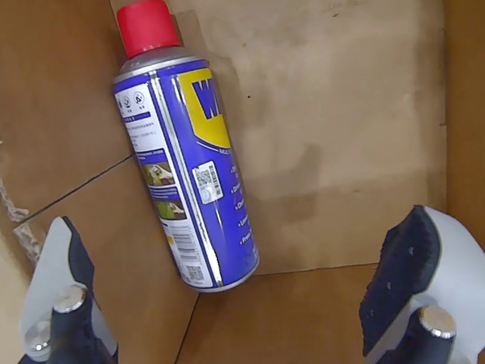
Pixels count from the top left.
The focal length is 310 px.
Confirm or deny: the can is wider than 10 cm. Nope
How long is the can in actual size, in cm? 19.3 cm
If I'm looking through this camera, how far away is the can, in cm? 19.4 cm
